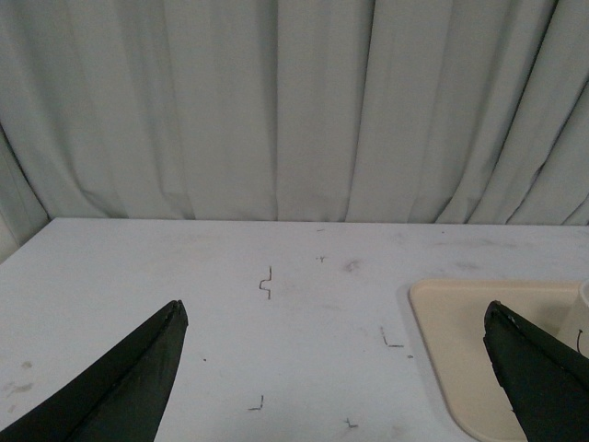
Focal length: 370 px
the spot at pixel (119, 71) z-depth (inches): 18.9
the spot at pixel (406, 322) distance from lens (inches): 17.7
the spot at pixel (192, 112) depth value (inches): 20.2
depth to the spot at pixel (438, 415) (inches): 13.6
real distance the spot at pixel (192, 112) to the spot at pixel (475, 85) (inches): 15.6
